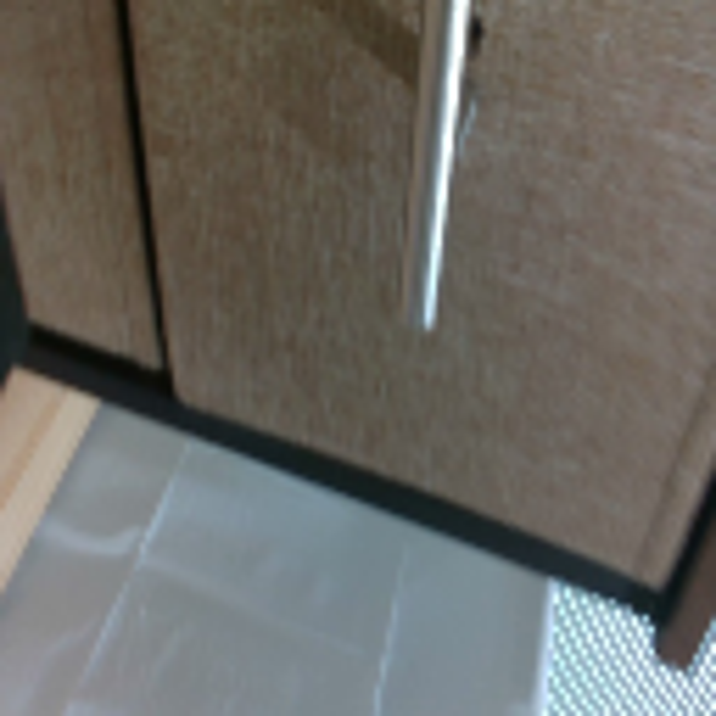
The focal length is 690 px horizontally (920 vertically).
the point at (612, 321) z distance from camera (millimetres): 226
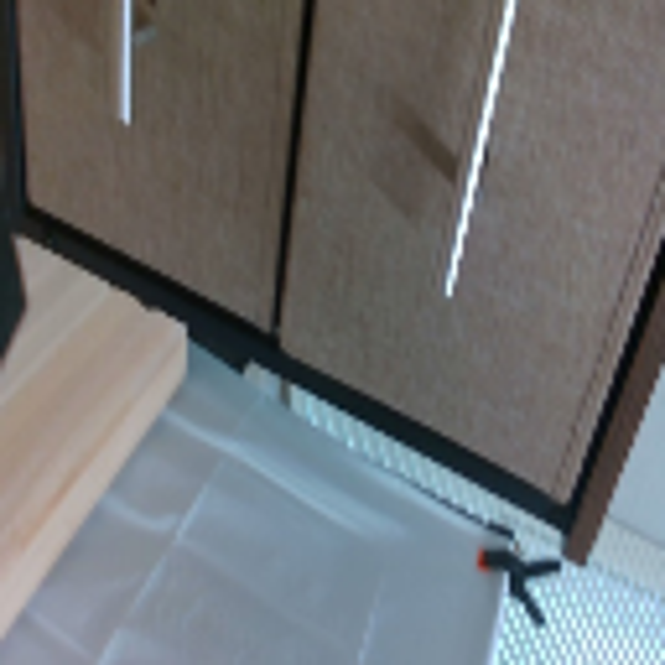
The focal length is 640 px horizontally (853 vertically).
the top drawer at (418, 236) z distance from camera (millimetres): 387
